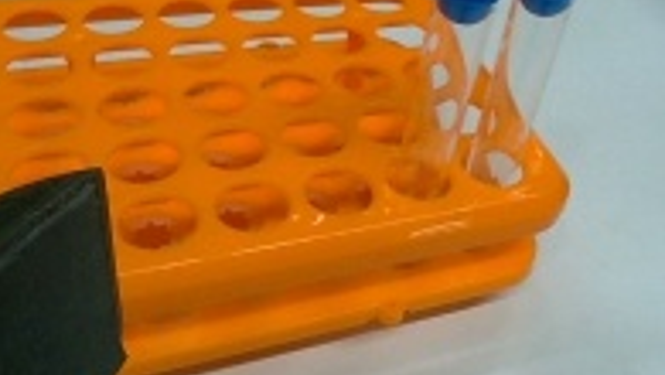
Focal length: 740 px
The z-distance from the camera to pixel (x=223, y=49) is 23.6 cm.
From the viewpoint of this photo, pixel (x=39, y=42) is 22.9 cm away.
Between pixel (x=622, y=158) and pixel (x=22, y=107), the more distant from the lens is pixel (x=622, y=158).
